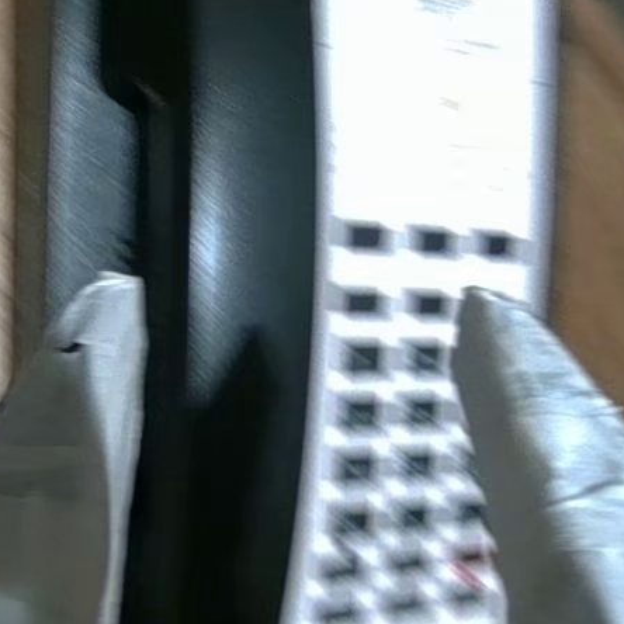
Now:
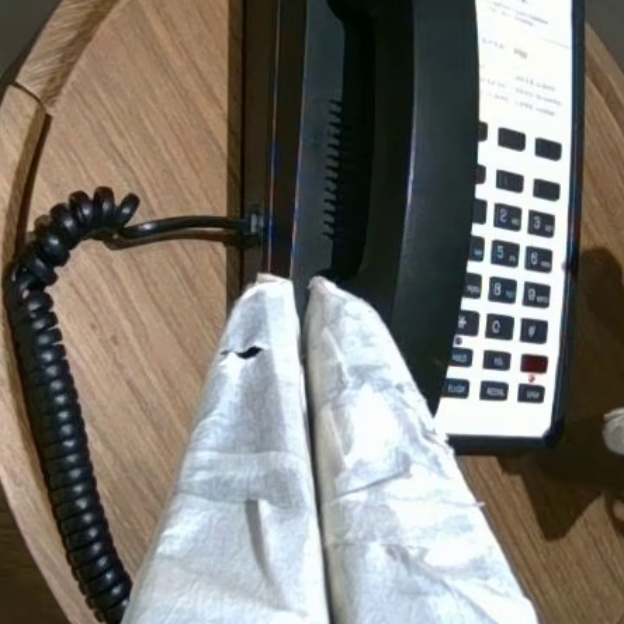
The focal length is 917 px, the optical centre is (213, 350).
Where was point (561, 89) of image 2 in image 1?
[514, 148]
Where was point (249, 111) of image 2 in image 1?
[19, 230]
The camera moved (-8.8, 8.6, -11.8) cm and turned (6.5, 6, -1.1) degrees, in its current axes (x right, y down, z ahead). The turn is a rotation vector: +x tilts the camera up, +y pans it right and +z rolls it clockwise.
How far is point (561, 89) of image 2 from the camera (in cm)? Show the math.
Match in image 1: (514, 148)
Lens distortion: small
Corrected for the turn = (514, 148) rotated by (-6.5, -6, 1.1) degrees = (409, 264)
Disparity in y = 264 - 89 = 175 px
Pixels from centre = 264 - 350 = -86 px
Depth = (focal length * move down - pixels from centre * move ahead) / disparity = (917 * 8.6 - (-86) * (-11.8)) / 175 = (7886.2 - 1014.8) / 175 = 6871.4 / 175 = 39.3 cm
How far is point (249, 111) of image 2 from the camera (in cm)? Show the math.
Match in image 1: (19, 230)
Lens distortion: small
Corrected for the turn = (19, 230) rotated by (-6.5, -6, 1.1) degrees = (-80, 328)
Disparity in x = -80 - 249 = -329 px
Pixels from centre = -80 - 213 = -293 px
Depth = (focal length * move right - pixels from centre * move ahead) / disparity = (917 * (-8.8) - (-293) * (-11.8)) / (-329) = (-8069.6 - 3457.4) / (-329) = -11527 / (-329) = 35.0 cm
